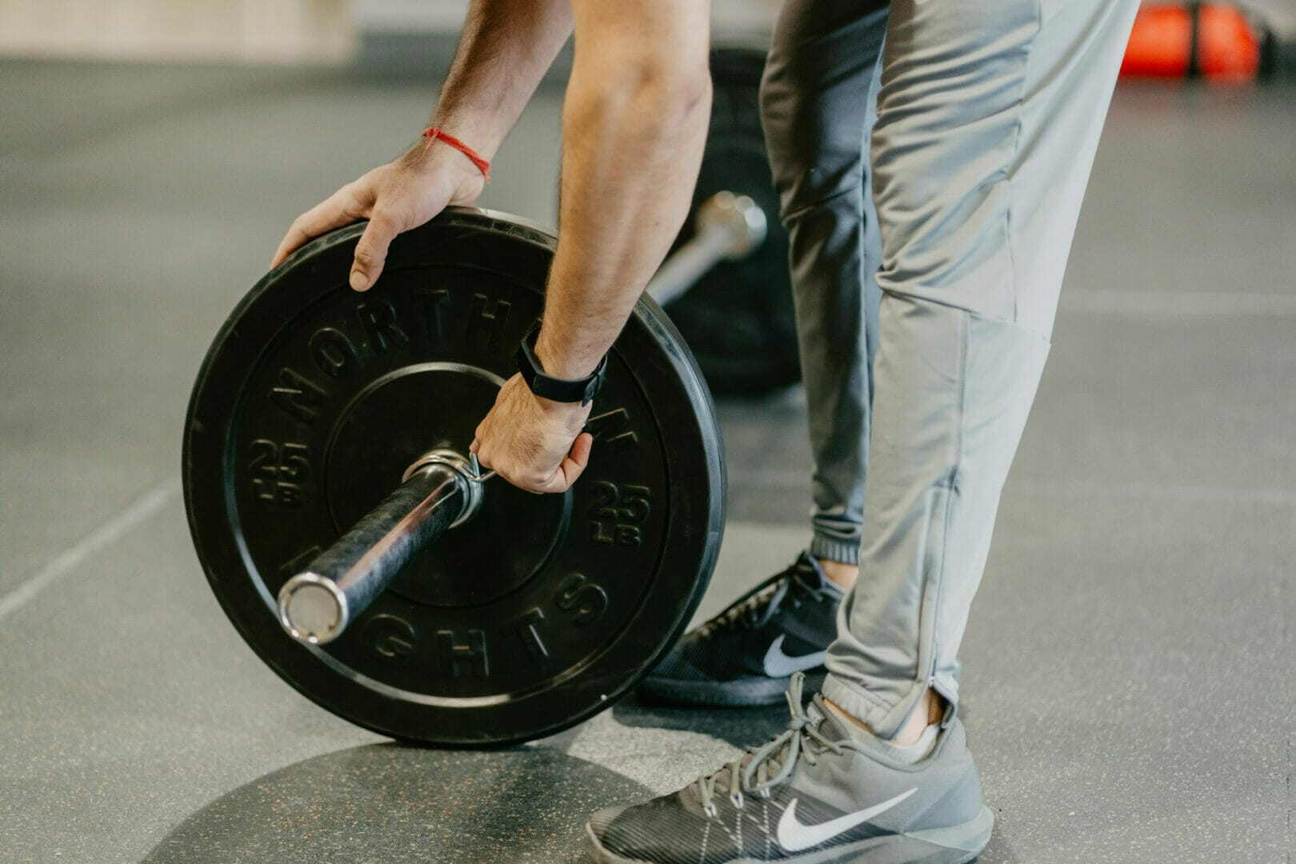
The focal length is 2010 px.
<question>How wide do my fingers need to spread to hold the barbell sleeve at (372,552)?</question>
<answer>0.05m</answer>
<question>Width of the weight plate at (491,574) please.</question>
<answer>0.46m</answer>
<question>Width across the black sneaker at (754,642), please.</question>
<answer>0.10m</answer>
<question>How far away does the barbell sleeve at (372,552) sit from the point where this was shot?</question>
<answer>1.50m</answer>
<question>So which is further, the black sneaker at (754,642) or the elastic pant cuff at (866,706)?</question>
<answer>The black sneaker</answer>
